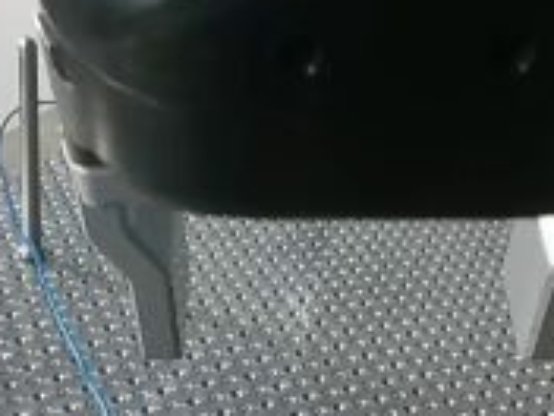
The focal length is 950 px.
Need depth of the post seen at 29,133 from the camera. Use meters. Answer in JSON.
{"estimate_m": 0.632}

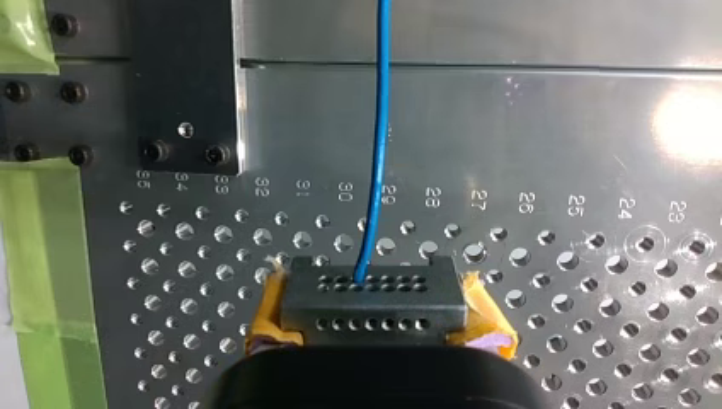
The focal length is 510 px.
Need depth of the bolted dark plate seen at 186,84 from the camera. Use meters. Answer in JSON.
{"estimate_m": 0.230}

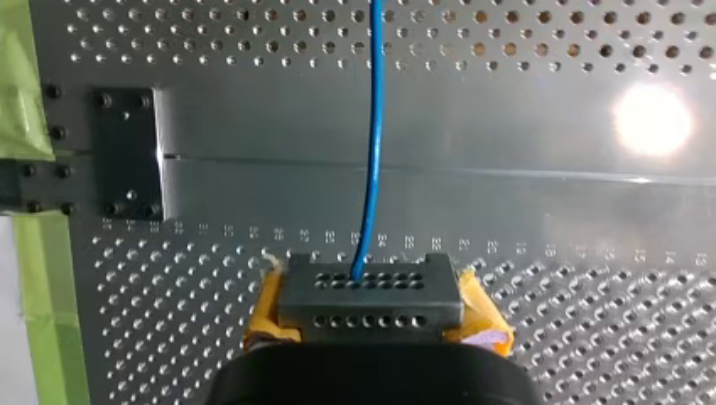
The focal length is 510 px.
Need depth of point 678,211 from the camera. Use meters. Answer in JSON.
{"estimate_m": 0.345}

